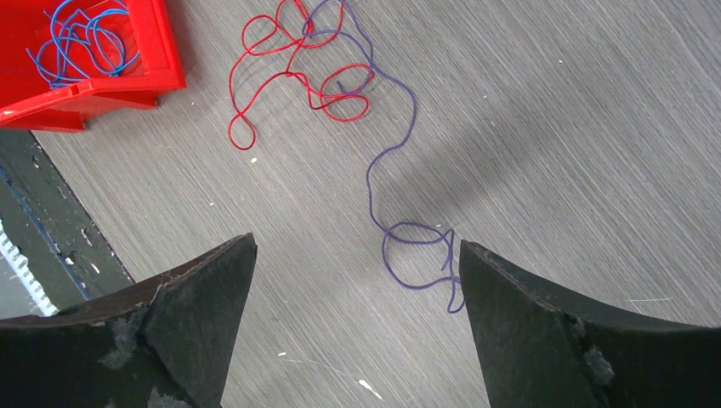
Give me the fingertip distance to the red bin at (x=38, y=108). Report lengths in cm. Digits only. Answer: 30.0
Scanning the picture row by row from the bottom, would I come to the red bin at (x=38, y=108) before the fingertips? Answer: no
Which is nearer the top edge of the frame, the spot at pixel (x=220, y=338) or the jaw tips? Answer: the jaw tips
